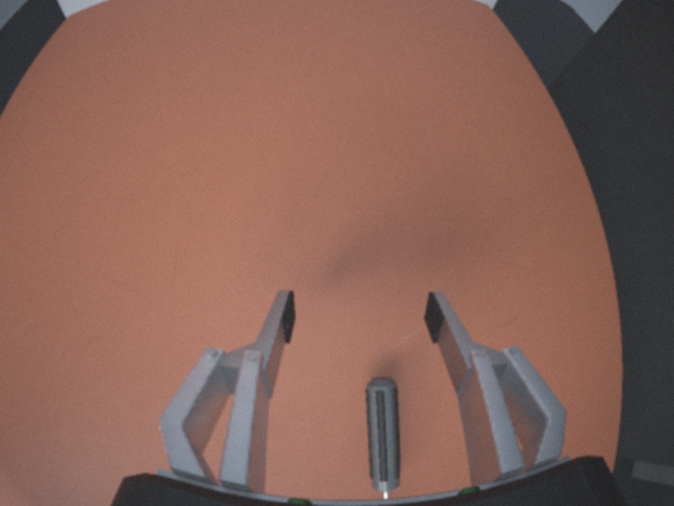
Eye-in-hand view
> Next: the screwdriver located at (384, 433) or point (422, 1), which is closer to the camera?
The screwdriver located at (384, 433)
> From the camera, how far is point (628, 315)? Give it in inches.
12.9 in
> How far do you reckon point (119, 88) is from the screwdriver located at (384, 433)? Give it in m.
0.318 m
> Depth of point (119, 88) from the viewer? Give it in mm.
176 mm
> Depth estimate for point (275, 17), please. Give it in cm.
21.6 cm
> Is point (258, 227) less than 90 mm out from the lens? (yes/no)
No
